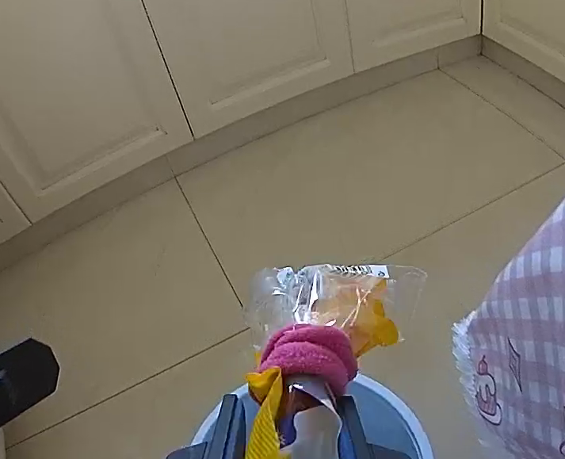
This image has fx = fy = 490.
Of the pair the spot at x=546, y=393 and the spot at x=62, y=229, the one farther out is the spot at x=62, y=229.
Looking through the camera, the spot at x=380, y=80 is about 124.8 centimeters away.
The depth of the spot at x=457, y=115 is 115.7 centimeters.
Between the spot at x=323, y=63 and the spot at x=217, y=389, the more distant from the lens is the spot at x=323, y=63.
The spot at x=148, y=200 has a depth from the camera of 114.3 centimeters.
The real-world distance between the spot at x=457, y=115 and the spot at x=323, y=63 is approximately 35.5 centimeters.
